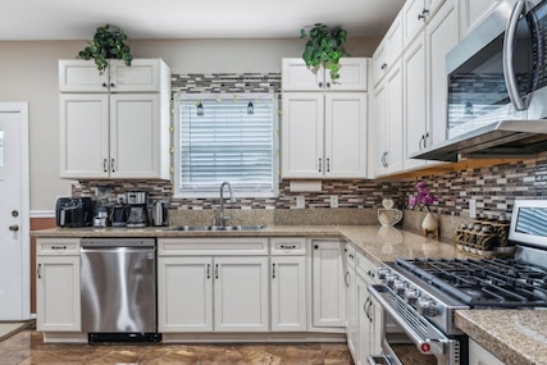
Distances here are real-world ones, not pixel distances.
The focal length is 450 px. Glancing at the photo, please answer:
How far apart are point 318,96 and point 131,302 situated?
224cm

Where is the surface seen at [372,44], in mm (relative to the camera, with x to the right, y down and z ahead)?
(899, -1253, 4119)

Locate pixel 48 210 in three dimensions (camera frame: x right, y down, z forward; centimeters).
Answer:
(-208, 27, 418)

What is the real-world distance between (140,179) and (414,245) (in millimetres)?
2544

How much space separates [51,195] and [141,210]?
0.95m

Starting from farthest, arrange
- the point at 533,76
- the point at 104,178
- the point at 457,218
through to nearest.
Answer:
the point at 104,178 > the point at 457,218 > the point at 533,76

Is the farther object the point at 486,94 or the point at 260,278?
the point at 260,278

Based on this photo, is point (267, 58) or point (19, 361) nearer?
point (19, 361)

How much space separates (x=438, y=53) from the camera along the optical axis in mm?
2153

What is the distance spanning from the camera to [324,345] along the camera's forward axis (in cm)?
345

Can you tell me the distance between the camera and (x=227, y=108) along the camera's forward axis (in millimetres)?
4155

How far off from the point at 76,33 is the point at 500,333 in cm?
421

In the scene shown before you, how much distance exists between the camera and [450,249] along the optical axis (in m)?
2.28

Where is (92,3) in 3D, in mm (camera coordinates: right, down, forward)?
(-1343, -1330, 3449)

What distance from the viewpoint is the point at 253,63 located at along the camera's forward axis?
163 inches

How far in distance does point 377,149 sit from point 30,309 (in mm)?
3444

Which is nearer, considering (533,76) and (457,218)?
(533,76)

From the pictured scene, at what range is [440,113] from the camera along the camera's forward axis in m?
2.11

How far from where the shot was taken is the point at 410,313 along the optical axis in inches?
51.7

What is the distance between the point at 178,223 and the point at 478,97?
2.99 metres

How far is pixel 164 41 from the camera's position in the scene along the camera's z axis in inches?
165

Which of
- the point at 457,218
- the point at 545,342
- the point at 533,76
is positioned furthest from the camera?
the point at 457,218

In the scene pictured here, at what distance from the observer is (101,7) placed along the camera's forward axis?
3.51 m
